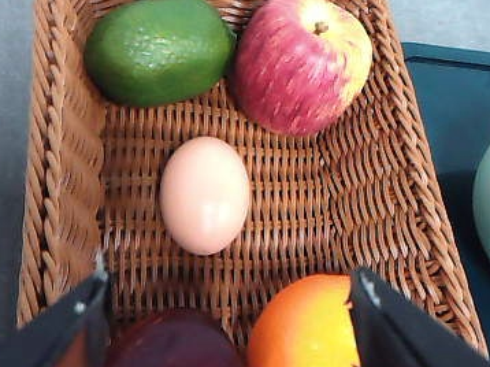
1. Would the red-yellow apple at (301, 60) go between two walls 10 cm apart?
Yes
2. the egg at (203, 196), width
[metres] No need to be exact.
Approx. 0.04 m
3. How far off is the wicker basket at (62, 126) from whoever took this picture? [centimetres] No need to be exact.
Approx. 27 cm
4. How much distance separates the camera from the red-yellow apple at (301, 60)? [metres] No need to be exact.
Approx. 0.31 m
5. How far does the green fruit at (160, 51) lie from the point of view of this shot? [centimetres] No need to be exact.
Approx. 30 cm
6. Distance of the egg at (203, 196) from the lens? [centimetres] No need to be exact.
Approx. 29 cm
